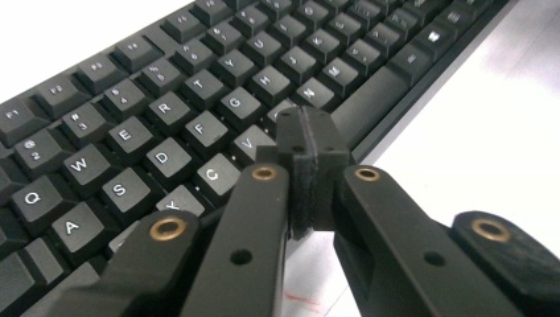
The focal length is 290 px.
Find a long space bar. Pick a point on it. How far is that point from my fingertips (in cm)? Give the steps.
Where the fingertips would meet: pixel (292, 146), depth ≈ 10.8 cm
Long space bar: pixel (361, 112), depth ≈ 12.9 cm
Ahead = object depth - fingertip depth = 12.9 - 10.8 = 2.1 cm
Right of the fingertips ≈ 3.2 cm
Down from the fingertips ≈ -1.6 cm
Total distance = √(ahead² + right² + down²) = √(2.1² + 3.2² + (-1.6)²) = 4.1 cm
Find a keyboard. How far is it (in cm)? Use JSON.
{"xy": [132, 135], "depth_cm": 11.5}
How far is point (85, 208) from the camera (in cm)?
10.1
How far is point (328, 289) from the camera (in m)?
0.110
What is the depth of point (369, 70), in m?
0.142
